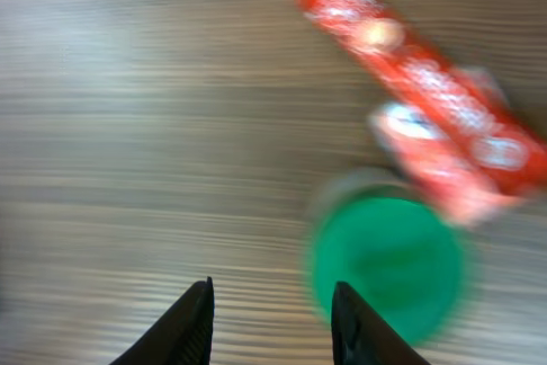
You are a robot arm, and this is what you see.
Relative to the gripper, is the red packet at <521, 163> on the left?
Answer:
Nope
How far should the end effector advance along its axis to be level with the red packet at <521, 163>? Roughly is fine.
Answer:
Around 0.10 m forward.
